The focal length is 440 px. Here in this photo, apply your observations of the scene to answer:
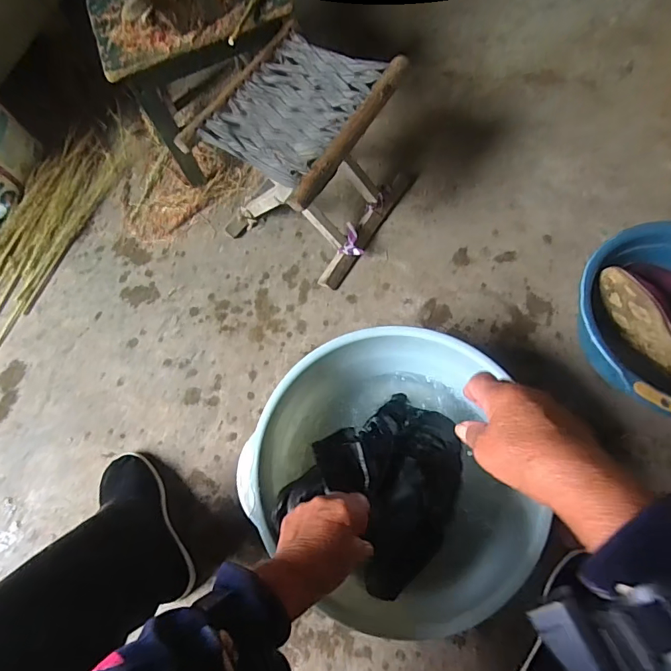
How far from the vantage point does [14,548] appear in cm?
72.8

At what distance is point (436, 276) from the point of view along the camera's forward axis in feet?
2.777

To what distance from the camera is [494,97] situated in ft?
3.708

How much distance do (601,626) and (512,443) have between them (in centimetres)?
10.3

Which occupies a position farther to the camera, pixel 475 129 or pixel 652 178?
pixel 475 129

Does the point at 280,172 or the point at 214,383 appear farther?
the point at 214,383

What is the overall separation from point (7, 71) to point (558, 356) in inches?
62.63

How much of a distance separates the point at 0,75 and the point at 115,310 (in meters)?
0.873

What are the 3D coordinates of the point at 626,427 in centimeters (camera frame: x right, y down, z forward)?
(46.5, 14.7, 69.7)

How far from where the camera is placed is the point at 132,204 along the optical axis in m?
1.047

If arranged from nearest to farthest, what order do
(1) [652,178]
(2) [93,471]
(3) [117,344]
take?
(2) [93,471], (3) [117,344], (1) [652,178]

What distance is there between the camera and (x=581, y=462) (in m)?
0.255

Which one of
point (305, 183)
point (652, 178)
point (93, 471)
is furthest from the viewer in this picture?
point (652, 178)

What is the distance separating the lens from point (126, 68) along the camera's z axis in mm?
780

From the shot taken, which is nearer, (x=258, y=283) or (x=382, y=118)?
(x=258, y=283)

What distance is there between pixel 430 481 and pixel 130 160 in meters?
1.099

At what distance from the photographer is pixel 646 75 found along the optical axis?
114.0 cm

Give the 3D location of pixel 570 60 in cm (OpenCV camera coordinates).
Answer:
(63.7, -74.6, 118.2)

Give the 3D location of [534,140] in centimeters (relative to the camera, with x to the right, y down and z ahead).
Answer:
(46.8, -46.1, 102.9)

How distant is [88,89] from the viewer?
141.2 centimetres

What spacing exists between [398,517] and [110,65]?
88.7 cm

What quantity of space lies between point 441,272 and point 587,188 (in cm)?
39.1

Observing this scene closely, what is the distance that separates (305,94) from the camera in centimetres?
74.3
